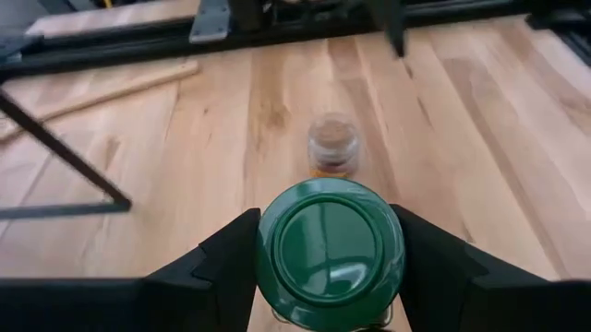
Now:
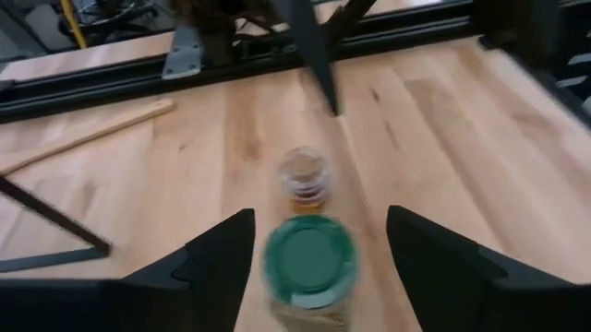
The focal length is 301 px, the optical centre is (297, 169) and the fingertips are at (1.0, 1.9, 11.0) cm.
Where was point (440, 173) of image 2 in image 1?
[474, 156]
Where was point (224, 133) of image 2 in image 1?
[249, 99]
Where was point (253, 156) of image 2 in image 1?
[277, 124]
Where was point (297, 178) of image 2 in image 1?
[326, 144]
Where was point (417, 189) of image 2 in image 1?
[449, 170]
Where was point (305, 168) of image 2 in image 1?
[334, 133]
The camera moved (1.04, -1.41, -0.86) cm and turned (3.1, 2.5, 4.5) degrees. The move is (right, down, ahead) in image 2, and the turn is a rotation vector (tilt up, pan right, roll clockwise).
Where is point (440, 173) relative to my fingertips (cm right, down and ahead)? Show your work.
Match in image 1: (474, 156)
Lens distortion: small, but the shift is too small to rely on once the turn is undone
Depth by eye ≈ 27.9 cm
Right of the camera = (x − centre x) × depth ÷ focal length = (440 − 297) × 27.9 ÷ 301 = 13.3 cm
Down from the camera = (y − centre y) × depth ÷ focal length = (173 − 169) × 27.9 ÷ 301 = 0.4 cm
From the fingertips = (right, down, depth) − fingertips = (13.3, 0.4, 27.9) − (1.0, 1.9, 11.0) = (12.3, -1.5, 16.9) cm
Would closing now pinch that exact spot? no
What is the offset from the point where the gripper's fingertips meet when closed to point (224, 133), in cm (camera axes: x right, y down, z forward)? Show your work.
Match in image 1: (249, 99)
Lens distortion: small
Corrected for the turn = (249, 99) rotated by (-3.1, -2.5, -4.5) degrees = (231, 120)
Shift in y = 120 − 133 = -13 px
Pixels from centre = 120 − 169 = -49 px
Depth = (focal length × move down − pixels from centre × move ahead) ÷ shift = (301 × (-1.41) − (-49) × (-0.86)) ÷ (-13) = (-424.41 − 42.14) ÷ (-13) = -466.55 ÷ (-13) = 35.9 cm
Right of the camera = (x − centre x) × depth ÷ focal length = (224 − 297) × 35.9 ÷ 301 = -8.7 cm
Down from the camera = (y − centre y) × depth ÷ focal length = (133 − 169) × 35.9 ÷ 301 = -4.3 cm
From the fingertips = (right, down, depth) − fingertips = (-8.7, -4.3, 35.9) − (1.0, 1.9, 11.0) = (-9.7, -6.2, 24.9) cm
Would closing now pinch that exact spot? no
